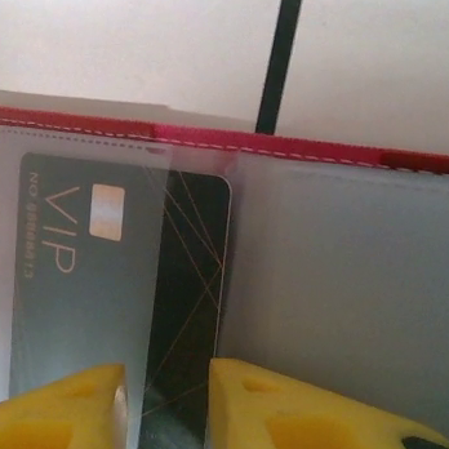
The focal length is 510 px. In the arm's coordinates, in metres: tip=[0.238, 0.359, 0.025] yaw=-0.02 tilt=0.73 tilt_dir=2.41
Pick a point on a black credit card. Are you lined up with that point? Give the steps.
Black credit card: pixel (130, 272)
Where the gripper would land if it went straight down: (195, 371)
Gap right in the picture ~ -0.014 m
Gap up in the picture ~ 0.019 m
Picture right, in the arm's axes = (cos(yaw), sin(yaw)) = (cos(-0.02), sin(-0.02)) = (1.000, -0.020)
Picture up, in the arm's axes = (-sin(yaw), cos(yaw)) = (0.020, 1.000)
Move = gap right * picture right + gap up * picture up = -0.014 * (1.000, -0.020) + 0.019 * (0.020, 1.000) = (-0.014, 0.019) m
New position = tip + move = (0.238, 0.359) + (-0.014, 0.019) = (0.224, 0.378) m
Length of the move = sqrt((-0.014)**2 + 0.019**2) = 0.024 m
Lined up (within 0.02 m)? 0.024 >= 0.02, so no
